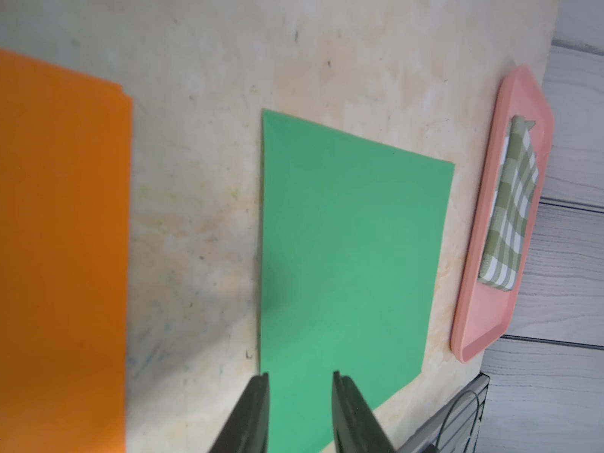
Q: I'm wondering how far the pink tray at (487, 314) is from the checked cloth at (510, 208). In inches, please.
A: 5.6 inches.
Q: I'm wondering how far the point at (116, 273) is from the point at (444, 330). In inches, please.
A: 12.1 inches.
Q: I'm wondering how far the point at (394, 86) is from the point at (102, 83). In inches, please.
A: 5.8 inches.
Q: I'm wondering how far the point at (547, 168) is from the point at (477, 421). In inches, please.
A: 15.3 inches.
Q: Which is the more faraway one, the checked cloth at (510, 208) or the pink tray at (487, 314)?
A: The pink tray.
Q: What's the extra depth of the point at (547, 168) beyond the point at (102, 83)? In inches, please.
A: 13.1 inches.
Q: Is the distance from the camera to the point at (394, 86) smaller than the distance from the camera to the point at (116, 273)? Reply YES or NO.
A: NO.
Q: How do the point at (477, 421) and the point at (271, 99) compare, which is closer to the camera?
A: The point at (271, 99).
